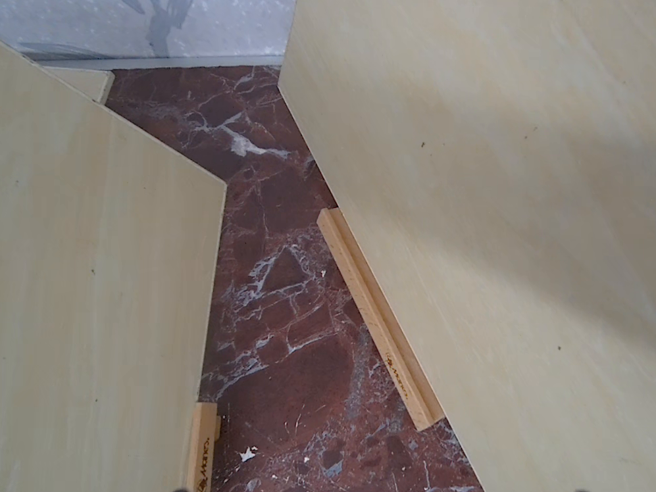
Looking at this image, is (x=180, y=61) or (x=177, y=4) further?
(x=180, y=61)

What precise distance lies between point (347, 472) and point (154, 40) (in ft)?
1.641

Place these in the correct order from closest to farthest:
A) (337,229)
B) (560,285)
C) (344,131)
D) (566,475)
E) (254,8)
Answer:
(560,285), (566,475), (344,131), (337,229), (254,8)

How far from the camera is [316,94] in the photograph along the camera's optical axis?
0.396m

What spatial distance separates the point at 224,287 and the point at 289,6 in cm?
29.8

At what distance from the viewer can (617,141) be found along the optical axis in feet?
0.586

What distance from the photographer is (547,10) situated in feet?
0.635

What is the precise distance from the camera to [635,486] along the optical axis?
205 millimetres

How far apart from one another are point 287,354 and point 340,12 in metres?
0.276

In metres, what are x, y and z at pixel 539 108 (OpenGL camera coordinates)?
(0.104, 0.063, -0.208)

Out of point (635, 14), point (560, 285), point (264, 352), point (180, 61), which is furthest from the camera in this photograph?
point (180, 61)

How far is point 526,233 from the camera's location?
23.0cm

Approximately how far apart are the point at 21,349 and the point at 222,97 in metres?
0.353

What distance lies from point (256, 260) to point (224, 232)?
0.149 feet

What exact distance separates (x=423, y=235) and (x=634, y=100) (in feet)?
0.520

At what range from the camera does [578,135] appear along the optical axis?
19.3cm

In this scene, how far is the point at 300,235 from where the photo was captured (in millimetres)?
460

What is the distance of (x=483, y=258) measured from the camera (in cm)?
26.3

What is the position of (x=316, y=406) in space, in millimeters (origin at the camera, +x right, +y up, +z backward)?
(-9, -136, -402)

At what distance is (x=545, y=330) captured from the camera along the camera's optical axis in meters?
0.234

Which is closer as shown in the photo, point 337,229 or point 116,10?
point 337,229

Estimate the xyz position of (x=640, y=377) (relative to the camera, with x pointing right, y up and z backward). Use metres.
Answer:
(0.148, -0.058, -0.192)
